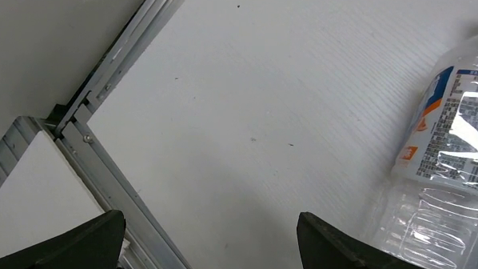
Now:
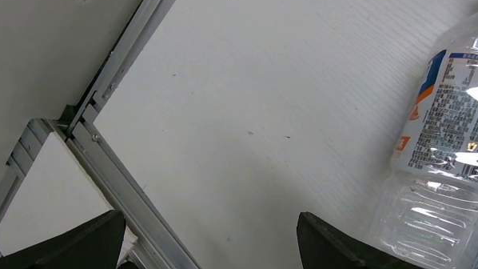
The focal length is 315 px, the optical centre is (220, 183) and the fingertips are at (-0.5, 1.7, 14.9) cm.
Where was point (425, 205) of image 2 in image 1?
[432, 213]
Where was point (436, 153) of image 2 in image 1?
[444, 163]
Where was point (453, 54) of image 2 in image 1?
[461, 70]
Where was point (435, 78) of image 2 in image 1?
[442, 92]
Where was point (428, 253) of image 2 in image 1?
[434, 259]
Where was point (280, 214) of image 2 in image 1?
[281, 222]
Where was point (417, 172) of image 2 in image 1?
[424, 180]
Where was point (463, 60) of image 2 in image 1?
[470, 76]
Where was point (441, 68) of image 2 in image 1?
[449, 83]
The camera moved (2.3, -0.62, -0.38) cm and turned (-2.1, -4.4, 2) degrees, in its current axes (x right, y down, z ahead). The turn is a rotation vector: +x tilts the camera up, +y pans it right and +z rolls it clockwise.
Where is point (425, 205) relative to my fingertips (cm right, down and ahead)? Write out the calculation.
Same point in image 1: (432, 213)
Lens distortion: small
Without the rotation = (432, 213) rotated by (2.1, 4.4, -2) degrees = (469, 195)
Parallax in x = 469 - 425 = 44 px
Pixels from centre = 469 - 220 = 249 px
Depth = (focal length × move right - pixels from centre × move ahead) / parallax = (315 × 2.3 - 249 × (-0.38)) / 44 = (724.5 - (-94.62)) / 44 = 819.12 / 44 = 18.6 cm
Right of the camera ≈ 12.3 cm
Down from the camera ≈ 1.3 cm
From the fingertips = (right, down, depth) - fingertips = (12.3, 1.3, 18.6) - (-0.5, 1.7, 14.9) = (12.8, -0.4, 3.7) cm
Would the fingertips close on that exact spot? no
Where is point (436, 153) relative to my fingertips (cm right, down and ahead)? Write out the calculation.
Same point in image 1: (444, 163)
Lens distortion: small
Without the rotation = (444, 163) rotated by (2.1, 4.4, -2) degrees = (482, 141)
Parallax in x = 482 - 436 = 46 px
Pixels from centre = 482 - 220 = 262 px
Depth = (focal length × move right - pixels from centre × move ahead) / parallax = (315 × 2.3 - 262 × (-0.38)) / 46 = (724.5 - (-99.56)) / 46 = 824.06 / 46 = 17.9 cm
Right of the camera ≈ 12.5 cm
Down from the camera ≈ -1.7 cm
From the fingertips = (right, down, depth) - fingertips = (12.5, -1.7, 17.9) - (-0.5, 1.7, 14.9) = (13.0, -3.4, 3.0) cm
Would the fingertips close on that exact spot? no
